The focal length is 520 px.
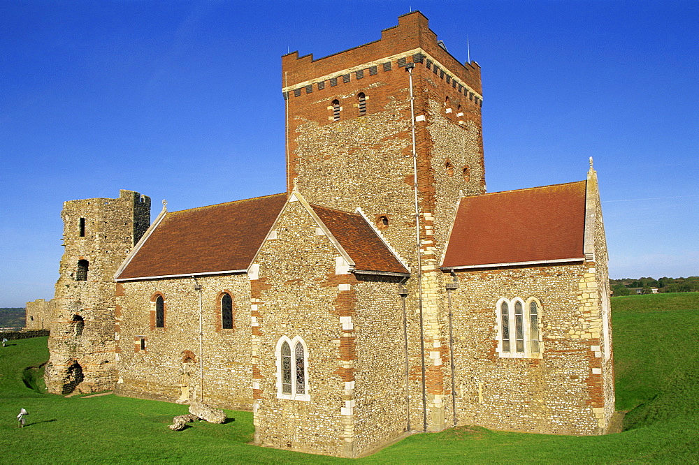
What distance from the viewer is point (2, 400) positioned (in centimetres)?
2523

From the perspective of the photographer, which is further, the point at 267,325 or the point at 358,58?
the point at 358,58

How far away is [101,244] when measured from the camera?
98.5 ft

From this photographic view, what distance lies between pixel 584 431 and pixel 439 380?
4909mm

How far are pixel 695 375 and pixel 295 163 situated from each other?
19.6 meters

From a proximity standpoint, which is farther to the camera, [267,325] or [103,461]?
[267,325]

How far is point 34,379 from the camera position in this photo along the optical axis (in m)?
32.2

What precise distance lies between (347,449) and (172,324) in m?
13.2

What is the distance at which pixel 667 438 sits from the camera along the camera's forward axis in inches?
564

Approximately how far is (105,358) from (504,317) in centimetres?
2276

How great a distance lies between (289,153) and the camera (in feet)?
77.0

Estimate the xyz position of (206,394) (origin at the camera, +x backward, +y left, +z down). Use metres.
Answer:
(-24.00, 6.59, 7.46)

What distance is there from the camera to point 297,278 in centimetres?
1762

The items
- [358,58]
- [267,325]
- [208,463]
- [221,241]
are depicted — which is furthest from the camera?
[221,241]

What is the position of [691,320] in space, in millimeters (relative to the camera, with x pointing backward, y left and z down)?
(-30047, -19743, 5102)

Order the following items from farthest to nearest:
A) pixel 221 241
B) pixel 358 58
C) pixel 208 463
1. pixel 221 241
2. pixel 358 58
3. pixel 208 463

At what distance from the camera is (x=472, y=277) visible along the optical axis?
19.3 metres

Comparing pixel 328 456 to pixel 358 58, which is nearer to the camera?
pixel 328 456

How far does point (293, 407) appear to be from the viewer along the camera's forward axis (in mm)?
17203

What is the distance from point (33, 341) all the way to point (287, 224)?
3273cm

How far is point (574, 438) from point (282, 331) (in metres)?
9.93

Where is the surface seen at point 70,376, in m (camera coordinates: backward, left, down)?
(-29.36, 15.70, 8.14)

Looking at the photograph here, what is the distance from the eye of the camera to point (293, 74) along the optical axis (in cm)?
2358
